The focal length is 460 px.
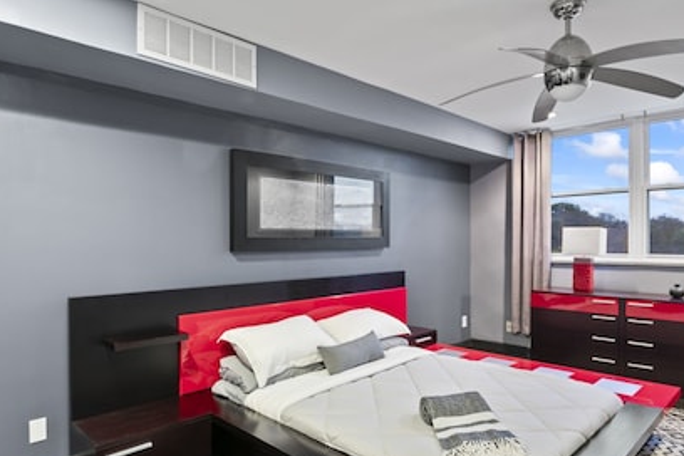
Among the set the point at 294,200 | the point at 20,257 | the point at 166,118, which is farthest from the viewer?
the point at 294,200

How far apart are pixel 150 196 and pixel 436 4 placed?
207 centimetres

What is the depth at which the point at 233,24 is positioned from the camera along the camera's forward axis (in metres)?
2.65

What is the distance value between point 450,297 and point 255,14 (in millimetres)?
3776

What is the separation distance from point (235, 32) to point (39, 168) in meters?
1.31

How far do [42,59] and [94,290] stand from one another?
1.26 metres

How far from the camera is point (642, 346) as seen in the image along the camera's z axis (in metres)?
3.72

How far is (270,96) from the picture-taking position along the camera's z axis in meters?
3.02

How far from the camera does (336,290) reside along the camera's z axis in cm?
398

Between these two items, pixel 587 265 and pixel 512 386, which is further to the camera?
pixel 587 265

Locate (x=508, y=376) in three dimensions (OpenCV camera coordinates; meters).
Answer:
(1.09, 0.97, 2.84)

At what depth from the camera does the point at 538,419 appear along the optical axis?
7.26ft

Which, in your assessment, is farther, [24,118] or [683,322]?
[683,322]

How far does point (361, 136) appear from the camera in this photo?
415 cm

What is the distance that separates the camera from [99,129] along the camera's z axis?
289 centimetres

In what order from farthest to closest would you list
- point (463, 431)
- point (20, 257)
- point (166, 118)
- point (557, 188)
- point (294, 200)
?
point (557, 188)
point (294, 200)
point (166, 118)
point (20, 257)
point (463, 431)

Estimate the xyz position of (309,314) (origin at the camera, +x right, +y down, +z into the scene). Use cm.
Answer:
(-24, 71, 373)

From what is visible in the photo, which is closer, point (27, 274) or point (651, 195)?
point (27, 274)

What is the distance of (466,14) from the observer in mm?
2448

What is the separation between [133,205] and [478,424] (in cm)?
238

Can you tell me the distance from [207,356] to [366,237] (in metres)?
1.78

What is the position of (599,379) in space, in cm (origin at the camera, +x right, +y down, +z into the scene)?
(183, 108, 304)

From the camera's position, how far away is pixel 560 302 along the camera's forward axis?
14.1 feet
